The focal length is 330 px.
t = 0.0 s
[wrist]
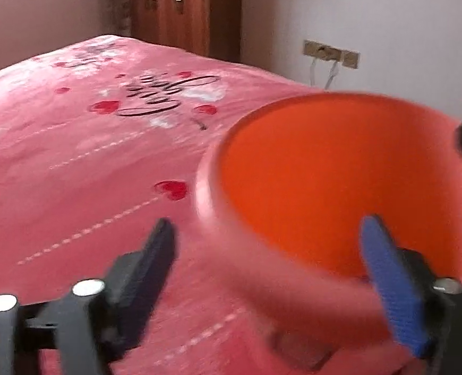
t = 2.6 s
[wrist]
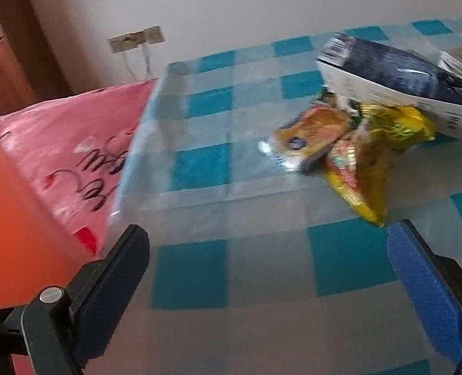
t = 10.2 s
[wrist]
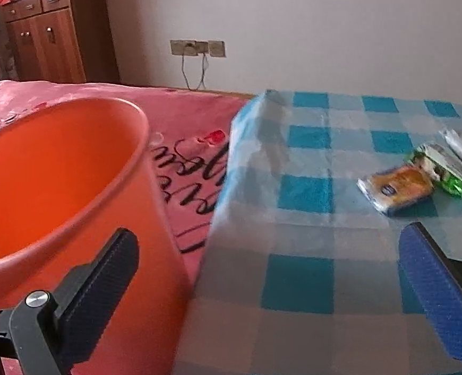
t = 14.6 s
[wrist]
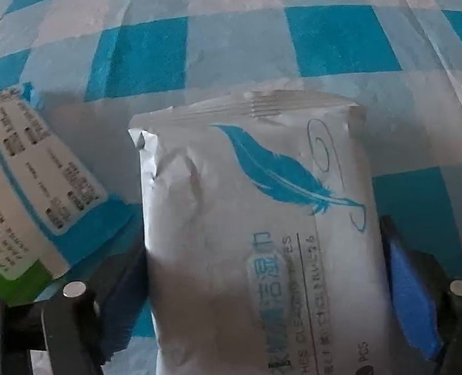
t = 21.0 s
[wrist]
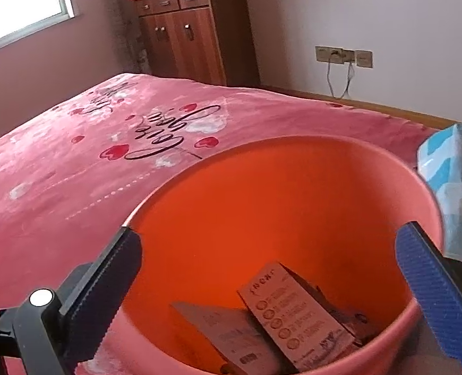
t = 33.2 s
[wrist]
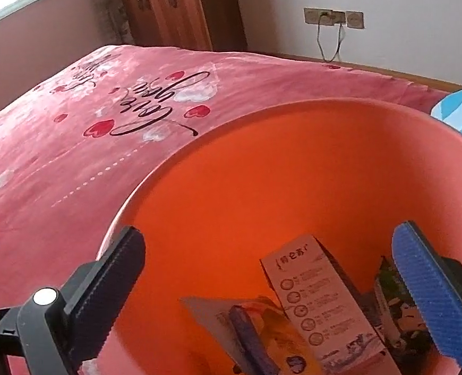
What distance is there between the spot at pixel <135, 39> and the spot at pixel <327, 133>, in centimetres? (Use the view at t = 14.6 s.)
Close to 14.2 centimeters.
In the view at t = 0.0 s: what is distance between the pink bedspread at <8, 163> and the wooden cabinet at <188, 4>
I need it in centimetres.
About 154.3 centimeters, straight-line.
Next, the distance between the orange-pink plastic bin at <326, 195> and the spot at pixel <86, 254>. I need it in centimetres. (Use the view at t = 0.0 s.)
Looks like 34.1 centimeters.
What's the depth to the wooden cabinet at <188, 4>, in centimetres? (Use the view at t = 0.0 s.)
Its depth is about 170.5 centimeters.
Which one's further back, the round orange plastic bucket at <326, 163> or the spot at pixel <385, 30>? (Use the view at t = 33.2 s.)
That would be the spot at pixel <385, 30>.
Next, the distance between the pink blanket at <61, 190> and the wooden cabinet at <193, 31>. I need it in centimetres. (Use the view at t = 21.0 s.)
Somewhere around 146.1 centimeters.
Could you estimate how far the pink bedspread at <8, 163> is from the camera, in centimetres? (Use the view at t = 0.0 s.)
That's 58.5 centimeters.
